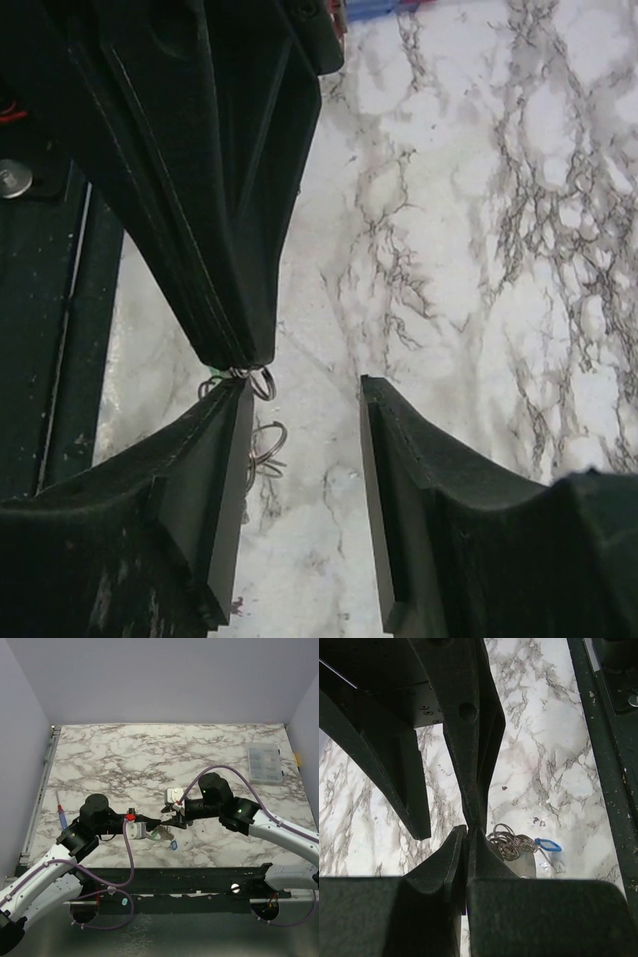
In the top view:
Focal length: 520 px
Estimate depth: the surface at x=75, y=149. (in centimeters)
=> 10.3
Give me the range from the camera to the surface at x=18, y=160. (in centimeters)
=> 36.5
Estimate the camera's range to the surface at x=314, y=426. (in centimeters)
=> 35.0
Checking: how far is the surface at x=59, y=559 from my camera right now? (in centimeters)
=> 4.9
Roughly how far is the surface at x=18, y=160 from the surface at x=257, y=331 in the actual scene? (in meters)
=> 0.328
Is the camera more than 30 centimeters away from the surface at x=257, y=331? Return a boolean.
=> False
